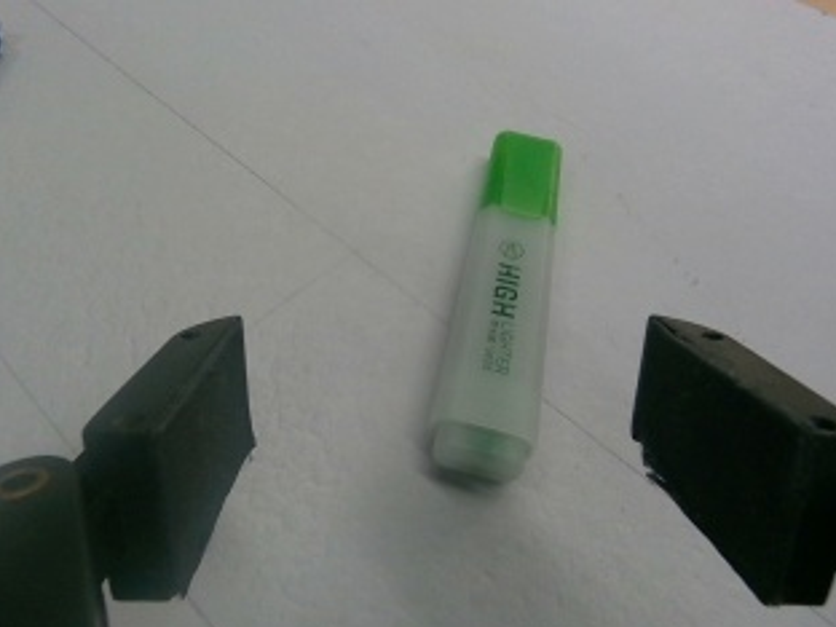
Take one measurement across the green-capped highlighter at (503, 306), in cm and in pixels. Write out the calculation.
Real size ≈ 2.4 cm
Opposite edges: (458, 297), (545, 315)
Apparent size = √((545 − 458)² + (315 − 297)²) = 89 px
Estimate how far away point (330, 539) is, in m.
0.131
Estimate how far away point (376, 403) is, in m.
0.151
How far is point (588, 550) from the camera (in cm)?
13.4
